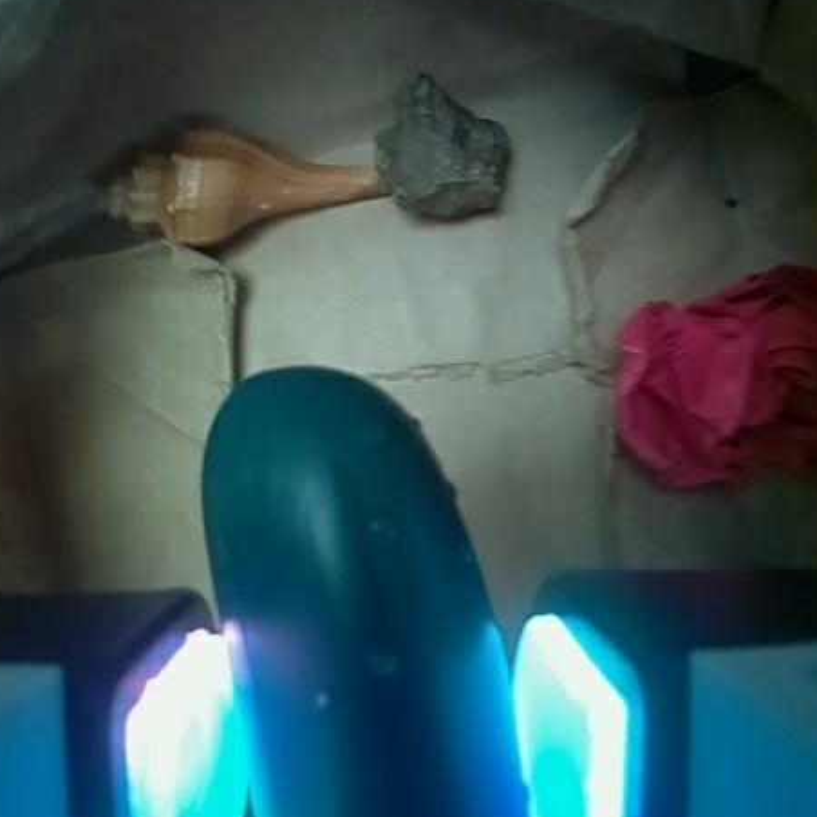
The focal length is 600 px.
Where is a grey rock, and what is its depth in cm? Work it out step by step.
Location: (443, 156)
Endpoints: (418, 211), (465, 109)
Apparent span = √((465 − 418)² + (211 − 109)²) = 112 px
True span ≈ 2.9 cm
Distance = focal length × true span ÷ apparent span = 600 × 2.9 ÷ 112 = 15.5 cm
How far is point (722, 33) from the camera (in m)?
0.104
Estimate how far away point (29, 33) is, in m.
0.100
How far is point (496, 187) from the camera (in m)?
0.155
